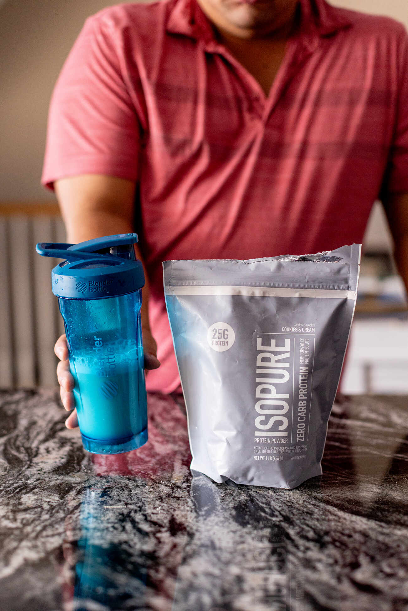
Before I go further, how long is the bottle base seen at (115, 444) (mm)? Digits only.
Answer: 65
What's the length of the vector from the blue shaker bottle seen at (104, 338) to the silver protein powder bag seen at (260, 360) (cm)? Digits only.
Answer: 15.4
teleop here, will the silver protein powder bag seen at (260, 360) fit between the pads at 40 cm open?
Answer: yes
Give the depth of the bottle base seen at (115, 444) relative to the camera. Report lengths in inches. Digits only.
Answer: 30.7
